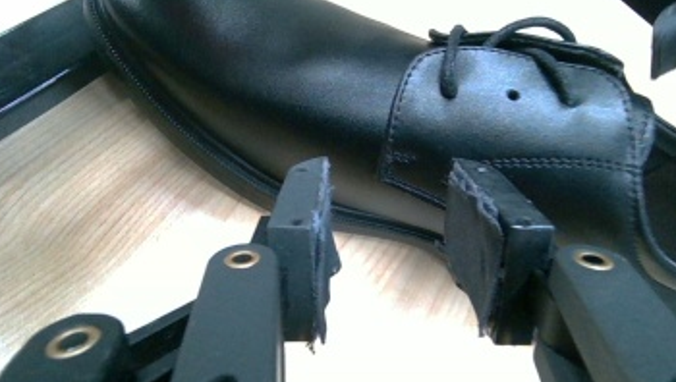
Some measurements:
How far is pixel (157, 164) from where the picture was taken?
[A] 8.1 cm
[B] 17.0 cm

B

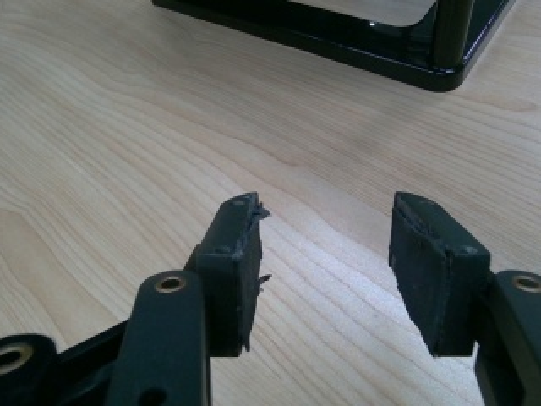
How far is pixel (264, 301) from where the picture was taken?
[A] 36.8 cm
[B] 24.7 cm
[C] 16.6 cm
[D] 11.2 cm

C

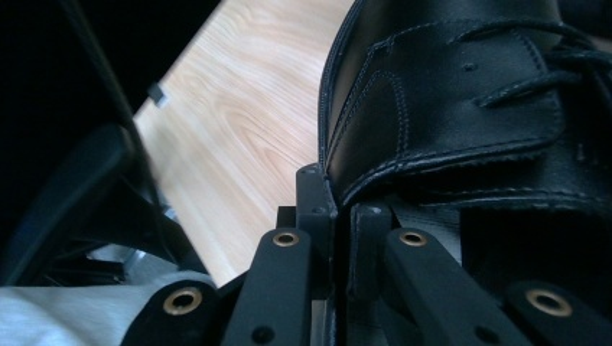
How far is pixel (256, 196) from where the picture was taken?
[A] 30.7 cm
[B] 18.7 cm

A

